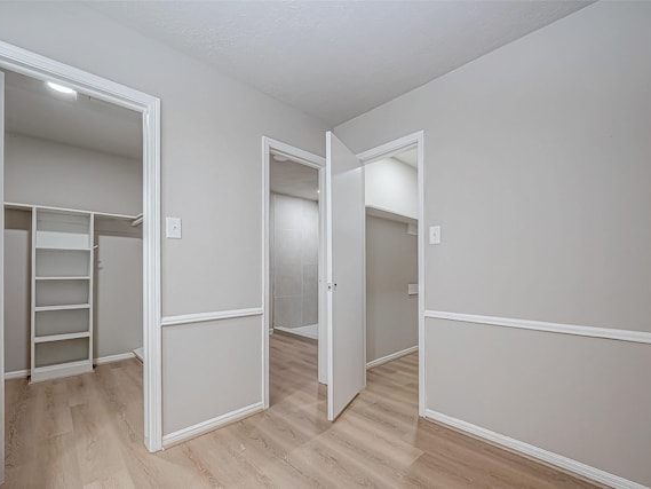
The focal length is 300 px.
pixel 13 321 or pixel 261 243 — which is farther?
pixel 13 321

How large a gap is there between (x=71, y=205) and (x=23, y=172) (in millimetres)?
479

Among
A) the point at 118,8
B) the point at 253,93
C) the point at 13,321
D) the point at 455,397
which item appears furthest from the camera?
the point at 13,321

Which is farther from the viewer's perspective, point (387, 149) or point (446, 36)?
point (387, 149)

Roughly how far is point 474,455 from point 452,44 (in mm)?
2516

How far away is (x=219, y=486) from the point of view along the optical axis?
1519 millimetres

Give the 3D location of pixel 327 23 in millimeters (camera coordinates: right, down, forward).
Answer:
(17, -1269, 1700)

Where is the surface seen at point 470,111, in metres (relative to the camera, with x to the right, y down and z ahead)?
(1.01, -0.92, 2.02)

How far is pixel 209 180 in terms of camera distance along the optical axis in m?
2.12

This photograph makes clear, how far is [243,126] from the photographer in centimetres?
231

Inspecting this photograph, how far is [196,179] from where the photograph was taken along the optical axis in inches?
80.7

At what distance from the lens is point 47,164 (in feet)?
10.8

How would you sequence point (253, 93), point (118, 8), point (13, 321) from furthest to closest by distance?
point (13, 321), point (253, 93), point (118, 8)

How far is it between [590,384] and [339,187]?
1914 millimetres

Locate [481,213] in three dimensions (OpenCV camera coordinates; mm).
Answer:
(1049, -208, 1945)

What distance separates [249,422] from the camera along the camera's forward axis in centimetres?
215

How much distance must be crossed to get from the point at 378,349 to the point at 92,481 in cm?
249

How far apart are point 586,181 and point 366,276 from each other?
6.72ft

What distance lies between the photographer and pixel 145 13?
1669 millimetres

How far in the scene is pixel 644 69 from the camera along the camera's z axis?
138 centimetres

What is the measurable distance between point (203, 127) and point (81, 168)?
2.41m

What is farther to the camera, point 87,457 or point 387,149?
point 387,149

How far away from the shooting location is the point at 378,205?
3.20 meters
